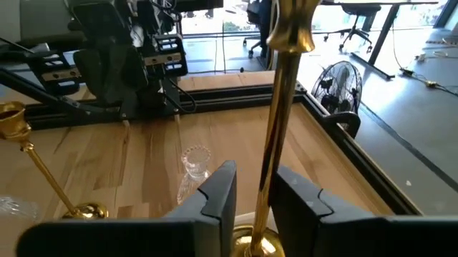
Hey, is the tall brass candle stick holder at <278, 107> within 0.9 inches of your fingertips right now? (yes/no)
No.
